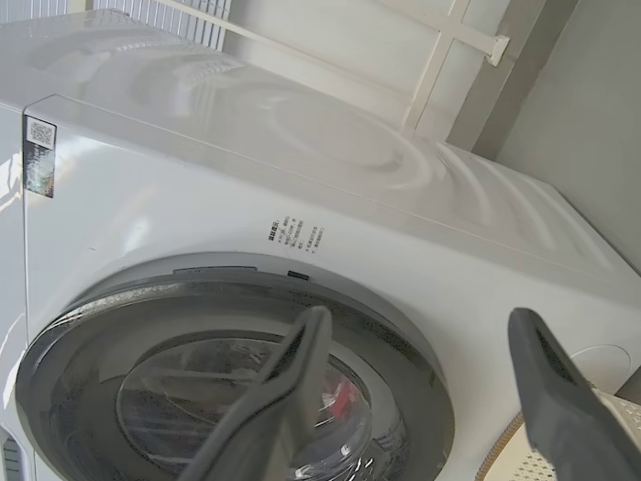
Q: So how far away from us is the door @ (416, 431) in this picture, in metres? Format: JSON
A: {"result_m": 0.508}
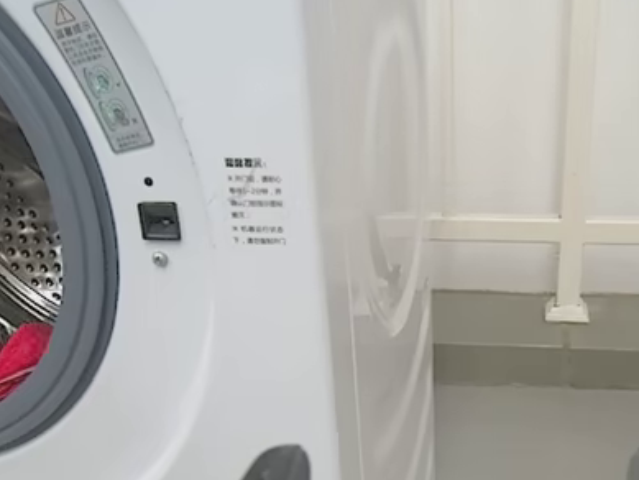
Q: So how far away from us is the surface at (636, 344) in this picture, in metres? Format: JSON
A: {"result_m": 1.105}
